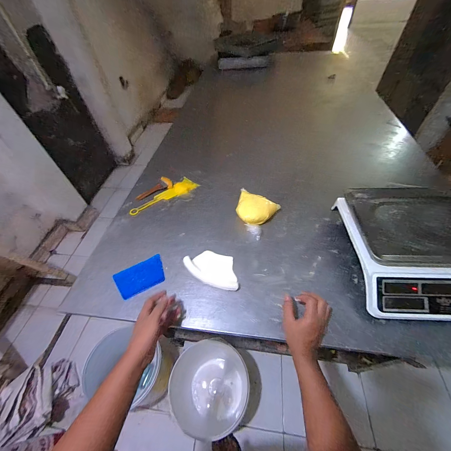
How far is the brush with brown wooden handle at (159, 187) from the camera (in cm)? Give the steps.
Edges: (135, 198), (173, 183)
True size ≈ 15.3 cm
Size in the image = sqrt((173 - 135)^2 + (198 - 183)^2) = 41 px
Focal length ≈ 210 px
Distance from the camera = focal length * true size / size in the image = 210 * 15.3 / 41 = 78.4 cm
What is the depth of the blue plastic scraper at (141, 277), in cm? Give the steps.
Edges: (117, 288), (162, 266)
True size ≈ 13.8 cm
Size in the image = sqrt((162 - 117)^2 + (288 - 266)^2) = 50 px
Distance from the camera = focal length * true size / size in the image = 210 * 13.8 / 50 = 58.0 cm
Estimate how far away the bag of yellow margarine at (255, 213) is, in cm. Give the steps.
Edges: (240, 189), (275, 214)
True size ≈ 13.6 cm
Size in the image = sqrt((275 - 240)^2 + (214 - 189)^2) = 43 px
Distance from the camera = focal length * true size / size in the image = 210 * 13.6 / 43 = 66.4 cm
